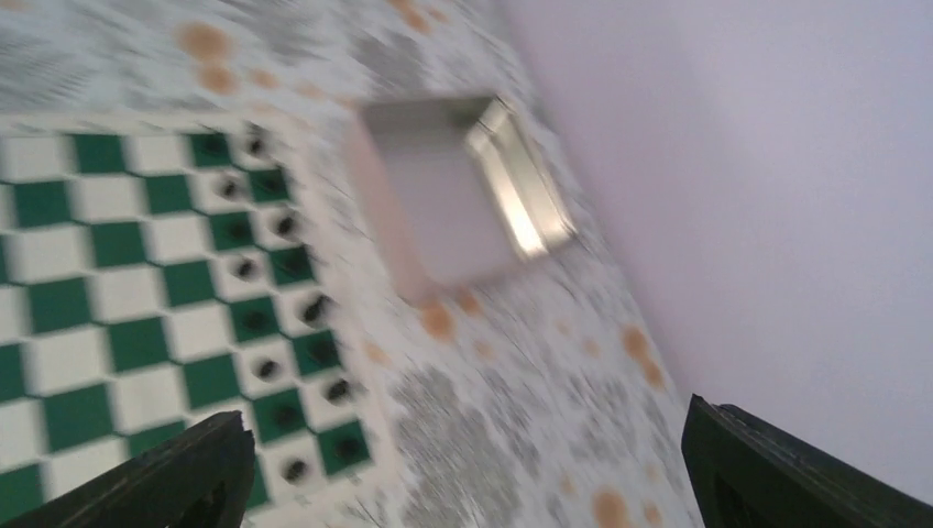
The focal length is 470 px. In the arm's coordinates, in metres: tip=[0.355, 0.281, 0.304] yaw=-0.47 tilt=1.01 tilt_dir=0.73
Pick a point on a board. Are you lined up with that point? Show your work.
Board: pixel (176, 292)
Where the gripper would land if lowered vertically: (272, 483)
Offset right in the picture ≈ -0.089 m
Offset up in the picture ≈ 0.123 m
Picture right, in the arm's axes = (cos(yaw), sin(yaw)) = (cos(-0.47), sin(-0.47)) = (0.892, -0.453)
Picture up, in the arm's axes = (-sin(yaw), cos(yaw)) = (0.453, 0.892)
Move = offset right × picture right + offset up × picture up = -0.089 × (0.892, -0.453) + 0.123 × (0.453, 0.892) = (-0.024, 0.150) m
New position = tip + move = (0.355, 0.281) + (-0.024, 0.150) = (0.331, 0.431) m
Distance to move = √((-0.024)² + 0.150²) = 0.152 m
Lined up (within 0.02 m)? 0.152 ≥ 0.02, so no
